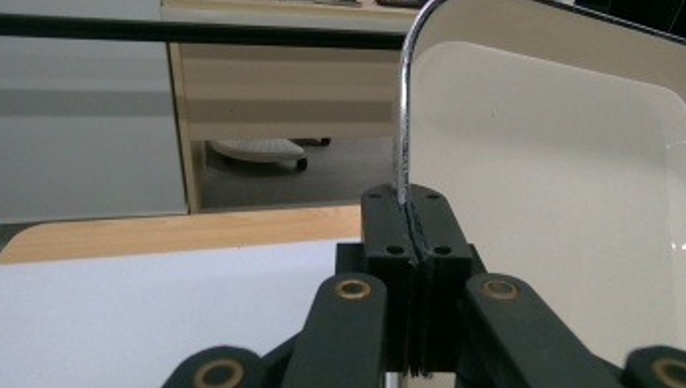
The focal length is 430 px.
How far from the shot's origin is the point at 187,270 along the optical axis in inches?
13.72

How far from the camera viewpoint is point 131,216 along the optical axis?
1.388 metres

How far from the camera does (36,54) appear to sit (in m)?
1.118

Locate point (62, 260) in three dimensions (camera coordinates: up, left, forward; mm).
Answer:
(-53, 224, 348)

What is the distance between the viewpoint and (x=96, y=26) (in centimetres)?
88.3

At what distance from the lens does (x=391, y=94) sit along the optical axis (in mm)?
1407

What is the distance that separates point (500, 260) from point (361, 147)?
2.134m

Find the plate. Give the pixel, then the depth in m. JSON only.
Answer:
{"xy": [570, 187], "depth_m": 0.185}

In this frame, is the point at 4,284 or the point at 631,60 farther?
the point at 4,284

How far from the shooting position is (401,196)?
10.4 cm

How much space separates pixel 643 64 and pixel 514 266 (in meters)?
0.125

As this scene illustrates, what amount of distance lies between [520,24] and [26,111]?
4.466 ft

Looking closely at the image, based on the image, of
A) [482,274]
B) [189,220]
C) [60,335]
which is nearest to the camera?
[482,274]

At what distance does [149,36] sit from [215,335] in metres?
0.825

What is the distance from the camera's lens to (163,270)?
1.137 feet

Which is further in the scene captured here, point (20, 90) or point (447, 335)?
point (20, 90)

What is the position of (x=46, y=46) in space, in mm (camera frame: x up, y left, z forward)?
(377, 756, 1114)

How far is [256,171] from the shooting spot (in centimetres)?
193.3
